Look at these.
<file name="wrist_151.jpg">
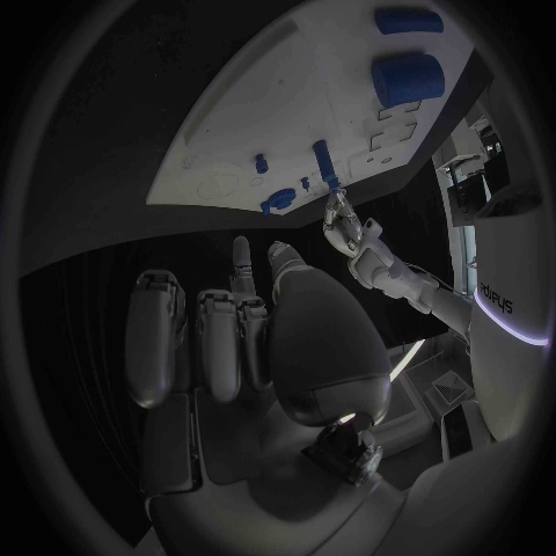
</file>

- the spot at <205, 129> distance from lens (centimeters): 9
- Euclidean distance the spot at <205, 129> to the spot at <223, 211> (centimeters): 23
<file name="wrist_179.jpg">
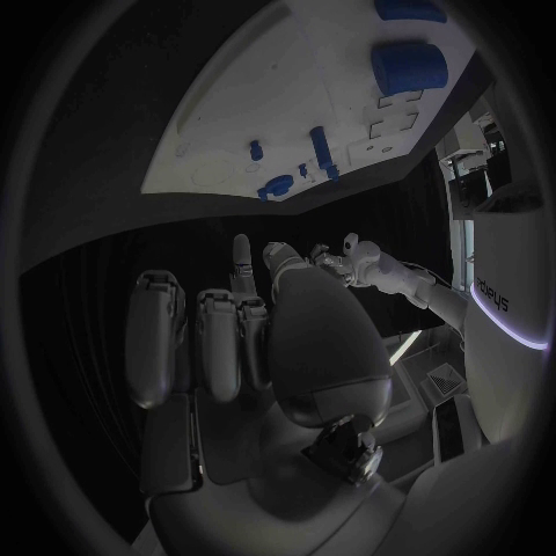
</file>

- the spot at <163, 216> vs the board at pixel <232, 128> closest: board at pixel <232, 128>
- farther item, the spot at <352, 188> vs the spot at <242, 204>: spot at <352, 188>
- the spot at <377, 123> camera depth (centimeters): 13
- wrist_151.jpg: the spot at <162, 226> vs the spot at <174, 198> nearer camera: spot at <174, 198>
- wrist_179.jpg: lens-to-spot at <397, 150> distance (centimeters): 23
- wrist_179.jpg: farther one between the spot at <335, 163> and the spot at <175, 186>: spot at <335, 163>
